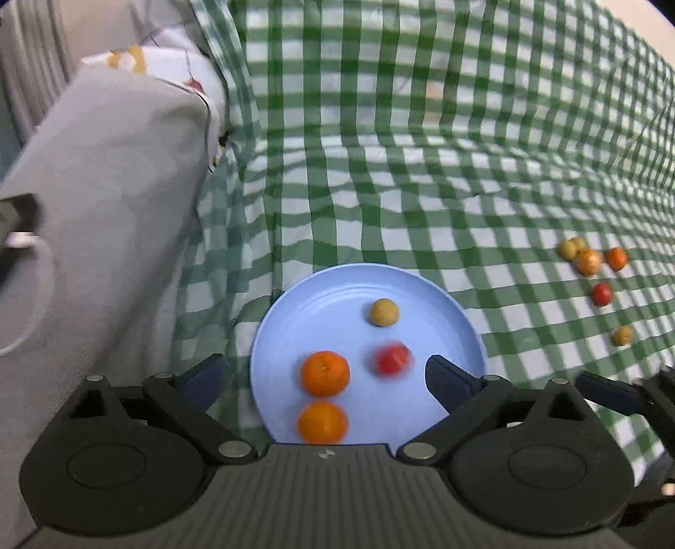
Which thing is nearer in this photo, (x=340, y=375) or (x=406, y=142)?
(x=340, y=375)

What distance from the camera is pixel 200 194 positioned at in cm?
34.1

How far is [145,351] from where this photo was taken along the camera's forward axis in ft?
0.74

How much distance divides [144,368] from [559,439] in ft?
0.87

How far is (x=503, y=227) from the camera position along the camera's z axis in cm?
36.9

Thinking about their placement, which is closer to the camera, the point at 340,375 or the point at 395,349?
the point at 340,375

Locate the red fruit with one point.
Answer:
[392,359]

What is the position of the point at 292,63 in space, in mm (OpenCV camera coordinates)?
(-56, -334, 394)

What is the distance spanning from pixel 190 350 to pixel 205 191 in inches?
7.96

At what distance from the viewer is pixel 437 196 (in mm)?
393

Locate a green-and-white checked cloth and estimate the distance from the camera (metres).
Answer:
(422, 190), 0.397 metres

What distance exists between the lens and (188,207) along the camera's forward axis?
0.31m

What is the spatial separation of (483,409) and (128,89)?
0.39 metres

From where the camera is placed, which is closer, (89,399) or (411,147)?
(89,399)

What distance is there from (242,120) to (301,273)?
269 mm

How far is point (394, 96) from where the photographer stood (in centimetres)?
44.9

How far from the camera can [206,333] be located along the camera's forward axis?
0.24 m

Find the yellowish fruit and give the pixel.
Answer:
(384, 313)

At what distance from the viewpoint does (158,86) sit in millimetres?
265

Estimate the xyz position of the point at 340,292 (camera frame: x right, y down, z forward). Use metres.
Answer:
(0.011, 0.010, 0.287)
